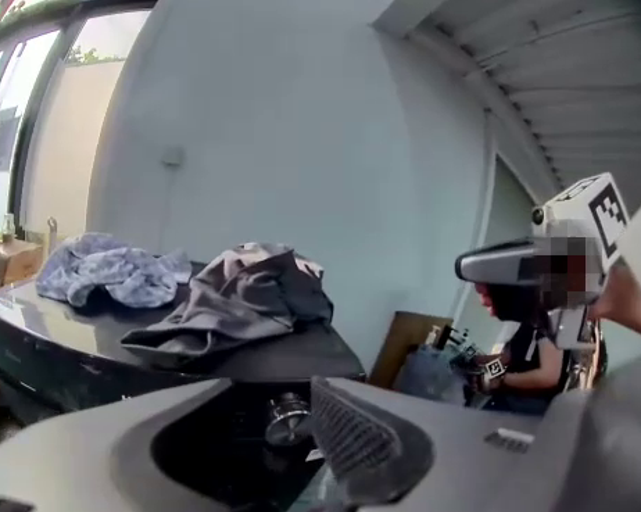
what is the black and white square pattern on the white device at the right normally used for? it's a marker that cameras use to track position and orientation.
Checking: how far is the surface at (242, 368) from the spot located at (286, 415) (centimetres)? Format: JSON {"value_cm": 7.2}
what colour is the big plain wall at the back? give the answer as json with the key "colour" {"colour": "light blue-grey"}
In terms of distance to the camera, which is greater: the surface at (419, 303) or the spot located at (286, 415)? Format: JSON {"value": "surface at (419, 303)"}
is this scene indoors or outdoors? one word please indoors
Which of the surface at (242, 368) and the surface at (437, 221) is at the front, depth-wise? Format: JSON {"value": "surface at (242, 368)"}
